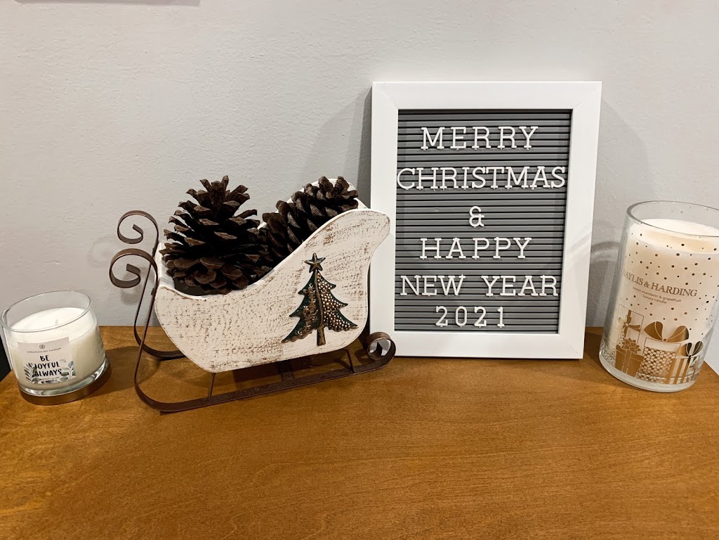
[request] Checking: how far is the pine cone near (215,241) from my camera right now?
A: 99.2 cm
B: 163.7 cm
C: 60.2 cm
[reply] C: 60.2 cm
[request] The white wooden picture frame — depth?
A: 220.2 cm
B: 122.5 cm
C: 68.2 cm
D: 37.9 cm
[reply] C: 68.2 cm
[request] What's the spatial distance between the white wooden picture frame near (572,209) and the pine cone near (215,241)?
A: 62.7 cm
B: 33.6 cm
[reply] B: 33.6 cm
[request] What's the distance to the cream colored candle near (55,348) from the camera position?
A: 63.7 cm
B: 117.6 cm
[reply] A: 63.7 cm
